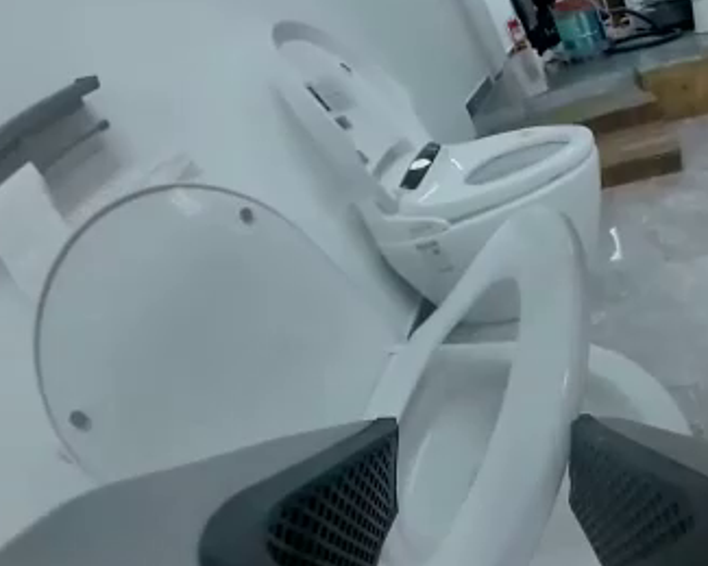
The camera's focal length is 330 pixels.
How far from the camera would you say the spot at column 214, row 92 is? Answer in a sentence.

In this image, the depth of the spot at column 214, row 92 is roughly 71.6 centimetres.

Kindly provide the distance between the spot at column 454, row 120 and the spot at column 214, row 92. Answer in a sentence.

Measured in 3D, the distance from the spot at column 454, row 120 to the spot at column 214, row 92 is 130.1 centimetres.

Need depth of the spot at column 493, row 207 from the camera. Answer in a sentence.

Measured from the camera, the spot at column 493, row 207 is 67.7 centimetres away.

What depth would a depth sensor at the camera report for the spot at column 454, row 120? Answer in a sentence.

The spot at column 454, row 120 is at a depth of 159.9 centimetres.

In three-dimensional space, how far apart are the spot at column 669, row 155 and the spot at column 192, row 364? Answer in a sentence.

The real-world distance between the spot at column 669, row 155 and the spot at column 192, row 364 is approximately 147.7 centimetres.

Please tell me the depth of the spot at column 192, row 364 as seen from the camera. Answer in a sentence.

The spot at column 192, row 364 is at a depth of 34.9 centimetres.

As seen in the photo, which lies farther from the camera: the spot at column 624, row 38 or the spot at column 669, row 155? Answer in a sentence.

Comparing the spot at column 669, row 155 and the spot at column 624, row 38, the more distant object is the spot at column 624, row 38.

